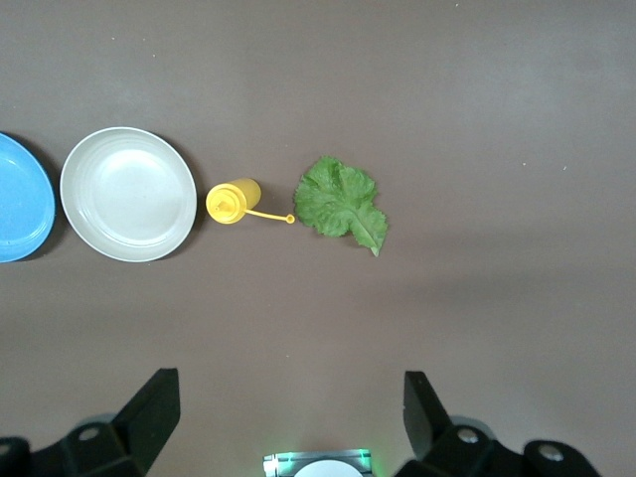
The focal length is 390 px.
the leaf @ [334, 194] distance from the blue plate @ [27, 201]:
0.454 m
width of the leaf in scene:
0.141 m
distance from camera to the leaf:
0.578 m
